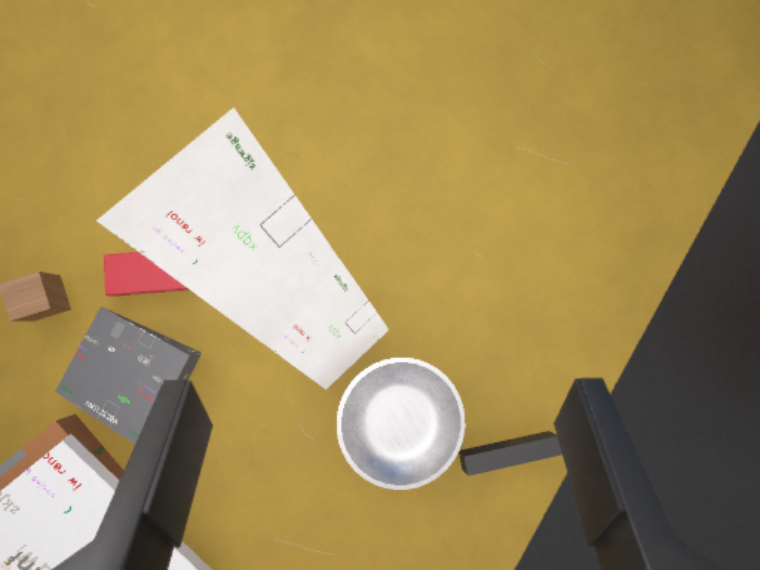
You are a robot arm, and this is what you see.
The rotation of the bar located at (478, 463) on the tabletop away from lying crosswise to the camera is 10°.
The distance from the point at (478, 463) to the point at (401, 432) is 5.6 cm.
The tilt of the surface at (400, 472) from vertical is 45°.
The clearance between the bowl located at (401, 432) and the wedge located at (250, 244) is 1.5 cm.
